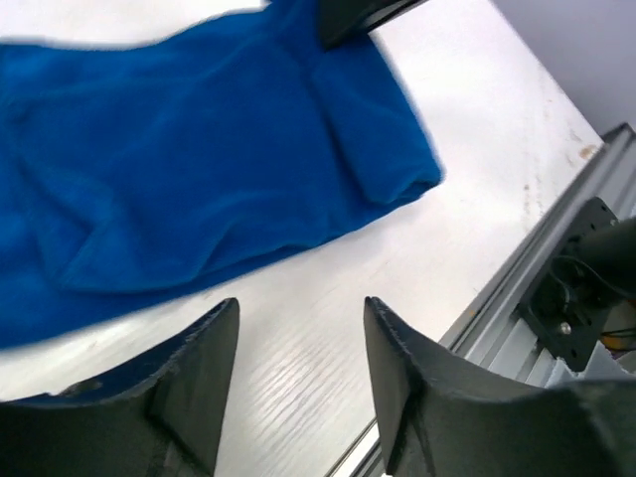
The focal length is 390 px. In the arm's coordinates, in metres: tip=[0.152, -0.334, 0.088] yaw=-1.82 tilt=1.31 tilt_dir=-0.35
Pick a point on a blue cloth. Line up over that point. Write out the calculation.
Blue cloth: at (171, 166)
Spot straight below the gripper: (255, 343)
Gap right in the picture ~ -0.060 m
Gap up in the picture ~ 0.088 m
Picture right, in the arm's axes = (cos(yaw), sin(yaw)) = (cos(-1.82), sin(-1.82)) = (-0.247, -0.969)
Picture up, in the arm's axes = (-sin(yaw), cos(yaw)) = (0.969, -0.247)
Move = gap right * picture right + gap up * picture up = -0.060 * (-0.247, -0.969) + 0.088 * (0.969, -0.247) = (0.100, 0.036) m
Target = tip + move = (0.152, -0.334) + (0.100, 0.036) = (0.252, -0.298) m
Length of the move = sqrt(0.100**2 + 0.036**2) = 0.106 m
Already lined up (within 0.02 m)? 0.106 >= 0.02, so no
